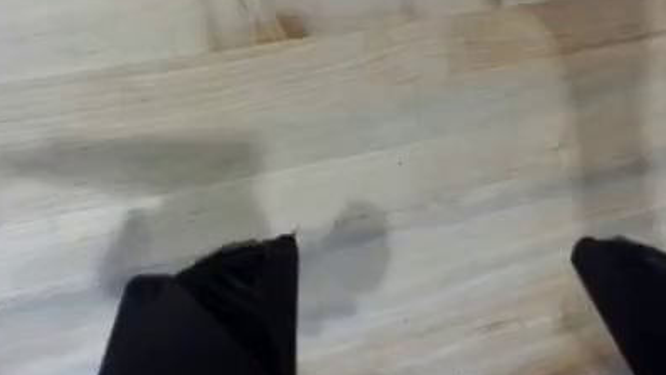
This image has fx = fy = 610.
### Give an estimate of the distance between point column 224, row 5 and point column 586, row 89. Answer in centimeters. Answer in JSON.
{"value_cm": 30.7}

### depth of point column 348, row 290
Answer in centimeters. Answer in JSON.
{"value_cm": 46.4}

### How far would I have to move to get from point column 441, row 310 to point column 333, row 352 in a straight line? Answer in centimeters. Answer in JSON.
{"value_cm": 9.4}

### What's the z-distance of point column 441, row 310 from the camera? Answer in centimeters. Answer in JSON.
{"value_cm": 48.8}

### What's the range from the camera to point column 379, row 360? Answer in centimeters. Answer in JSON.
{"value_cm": 47.2}

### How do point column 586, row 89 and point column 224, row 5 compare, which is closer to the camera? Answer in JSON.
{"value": "point column 224, row 5"}

